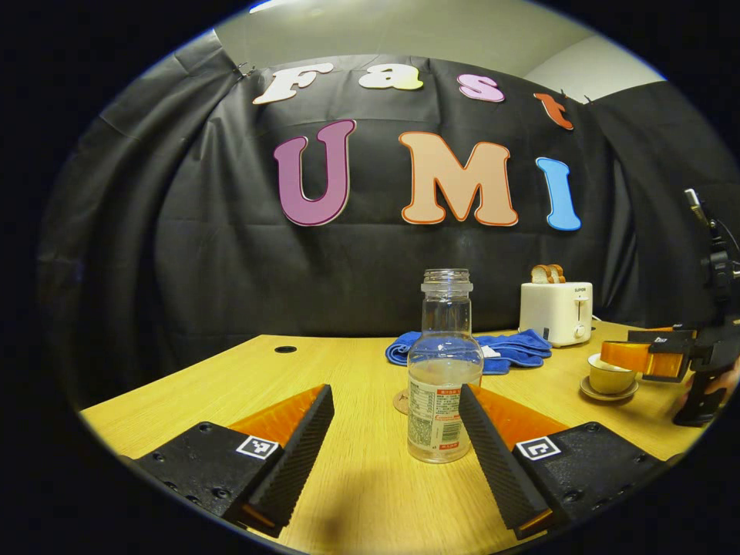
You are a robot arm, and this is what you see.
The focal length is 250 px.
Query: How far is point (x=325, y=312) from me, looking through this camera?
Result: Approximately 67.3 cm.
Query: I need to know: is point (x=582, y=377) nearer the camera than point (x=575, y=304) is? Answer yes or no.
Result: yes
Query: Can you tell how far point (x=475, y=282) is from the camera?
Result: Maybe 63.6 cm.
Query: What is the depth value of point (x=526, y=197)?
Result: Its depth is about 61.4 cm.
